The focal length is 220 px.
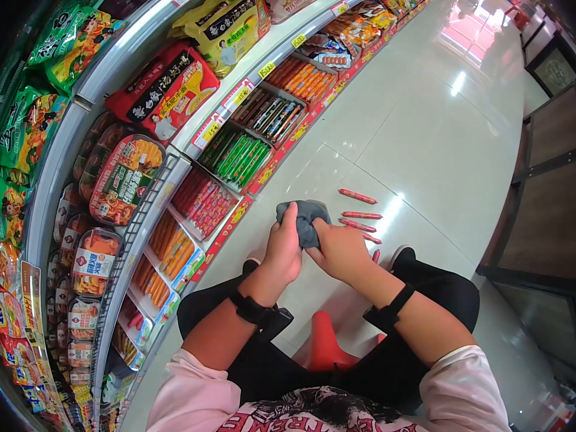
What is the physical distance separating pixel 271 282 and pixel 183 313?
9.53 inches

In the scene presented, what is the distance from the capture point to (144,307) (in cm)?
74.1

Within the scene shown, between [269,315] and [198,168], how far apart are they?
654 mm

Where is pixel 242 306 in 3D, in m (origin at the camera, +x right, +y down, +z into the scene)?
(-0.075, 0.146, 0.335)

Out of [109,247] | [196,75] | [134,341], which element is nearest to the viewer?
[196,75]

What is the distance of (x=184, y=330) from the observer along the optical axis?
15.58 inches

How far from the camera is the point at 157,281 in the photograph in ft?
2.642

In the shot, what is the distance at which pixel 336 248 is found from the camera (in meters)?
0.364

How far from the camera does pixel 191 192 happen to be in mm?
789

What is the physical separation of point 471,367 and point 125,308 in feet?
4.326

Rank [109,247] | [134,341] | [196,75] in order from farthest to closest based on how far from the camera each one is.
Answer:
[134,341]
[109,247]
[196,75]

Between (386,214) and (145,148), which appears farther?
(386,214)

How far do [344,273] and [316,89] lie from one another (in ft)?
2.271

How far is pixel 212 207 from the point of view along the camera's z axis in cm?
78.3

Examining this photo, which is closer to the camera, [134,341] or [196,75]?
[196,75]

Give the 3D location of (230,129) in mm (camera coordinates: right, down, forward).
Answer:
(-217, -326, 768)

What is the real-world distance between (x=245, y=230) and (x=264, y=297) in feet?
2.006

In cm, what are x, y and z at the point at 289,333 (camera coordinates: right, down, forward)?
(0.3, 53.6, 90.6)

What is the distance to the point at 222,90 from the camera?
17.39 inches

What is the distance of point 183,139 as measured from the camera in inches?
17.67

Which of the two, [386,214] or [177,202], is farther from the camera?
[386,214]

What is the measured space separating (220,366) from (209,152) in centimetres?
71.1

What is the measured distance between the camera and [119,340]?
743 millimetres
